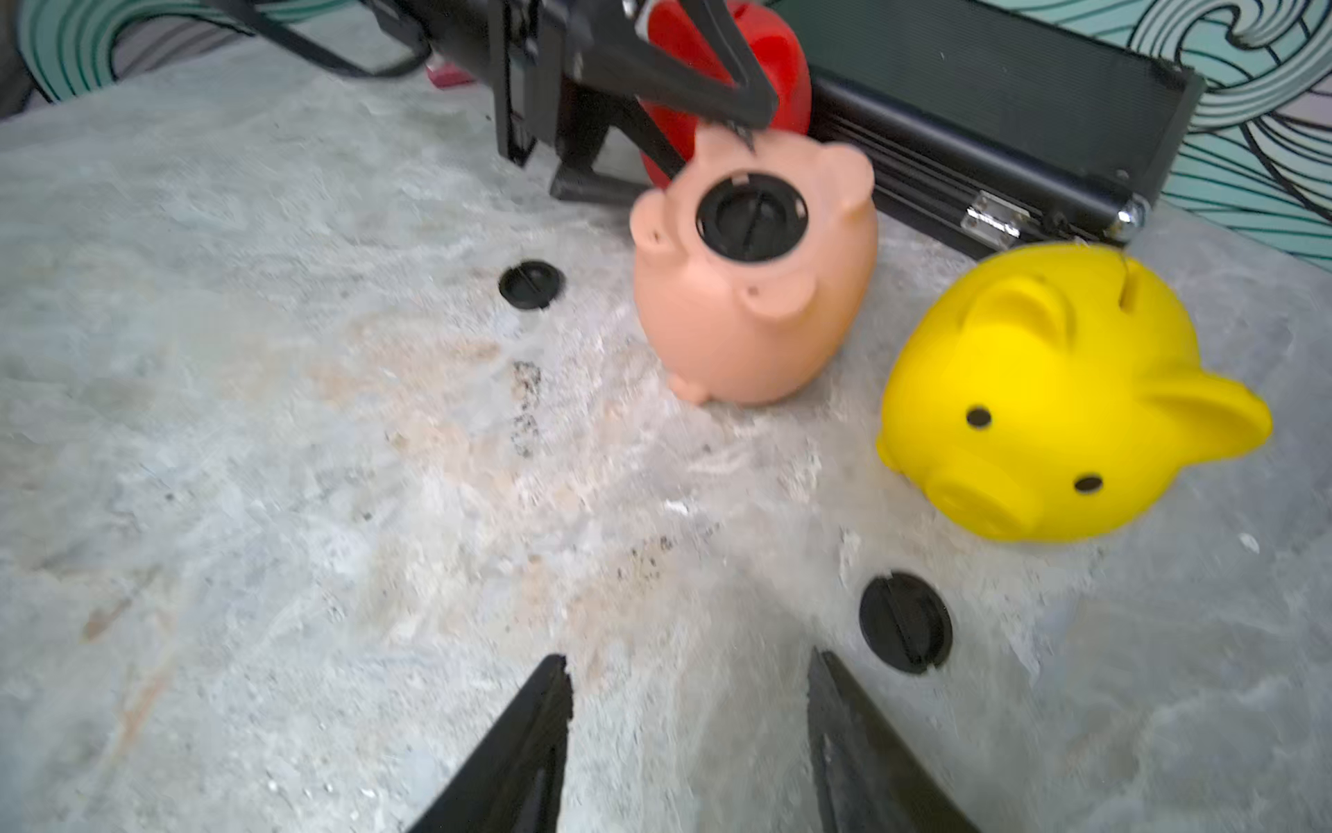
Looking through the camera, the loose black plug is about 8 in away.
